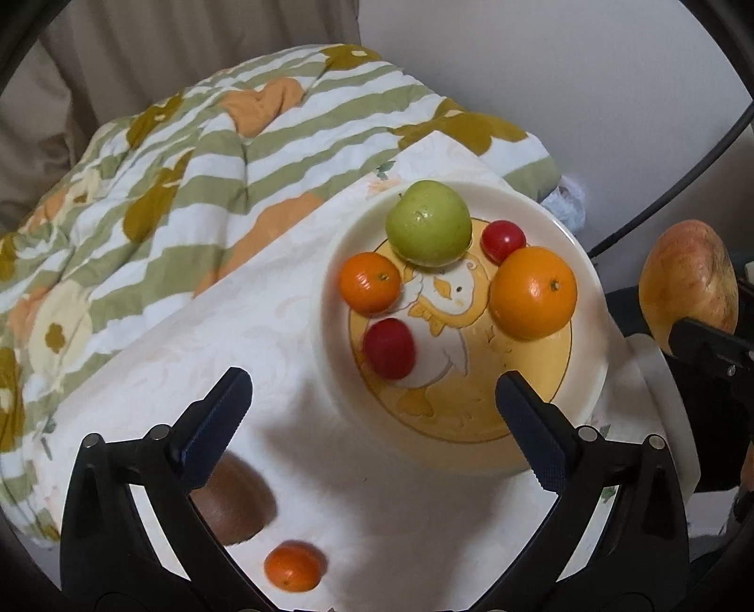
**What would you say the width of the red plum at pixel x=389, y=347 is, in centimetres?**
2.8 centimetres.

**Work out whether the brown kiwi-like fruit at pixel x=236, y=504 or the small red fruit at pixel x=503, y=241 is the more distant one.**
The small red fruit.

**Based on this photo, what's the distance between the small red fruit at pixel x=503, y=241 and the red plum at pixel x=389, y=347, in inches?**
4.2 inches.

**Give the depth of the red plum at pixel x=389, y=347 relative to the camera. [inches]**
6.1 inches.

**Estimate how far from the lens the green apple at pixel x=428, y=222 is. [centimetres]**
16.3 centimetres.

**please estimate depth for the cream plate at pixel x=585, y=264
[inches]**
6.8 inches.

